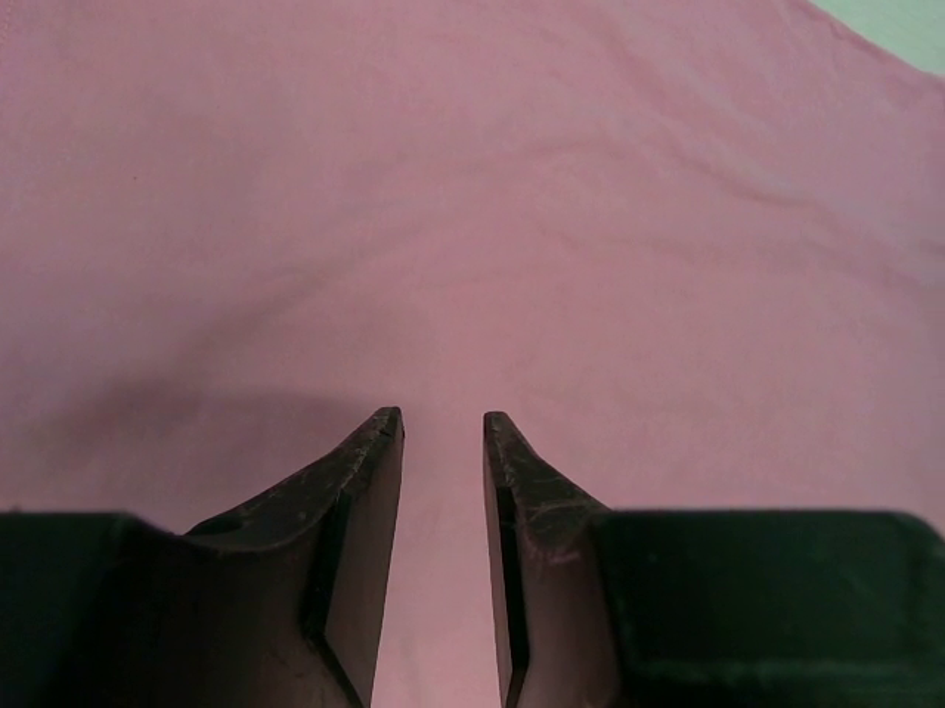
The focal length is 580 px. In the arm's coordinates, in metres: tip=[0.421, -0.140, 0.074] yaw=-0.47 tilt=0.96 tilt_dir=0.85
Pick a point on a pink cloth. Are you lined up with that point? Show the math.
Pink cloth: at (641, 227)
Where the gripper would land if lowered vertically: (391, 412)
Gap right in the image ≈ 0.100 m
Gap up in the image ≈ 0.073 m
Image right, in the arm's axes = (cos(yaw), sin(yaw)) = (cos(-0.47), sin(-0.47)) = (0.892, -0.453)
Image up, in the arm's axes = (-sin(yaw), cos(yaw)) = (0.453, 0.892)
Move = gap right × image right + gap up × image up = 0.100 × (0.892, -0.453) + 0.073 × (0.453, 0.892) = (0.122, 0.020) m
Target = tip + move = (0.421, -0.140) + (0.122, 0.020) = (0.543, -0.120) m
Distance to move = √(0.122² + 0.020²) = 0.124 m
Lined up (within 0.02 m)? 0.124 ≥ 0.02, so no
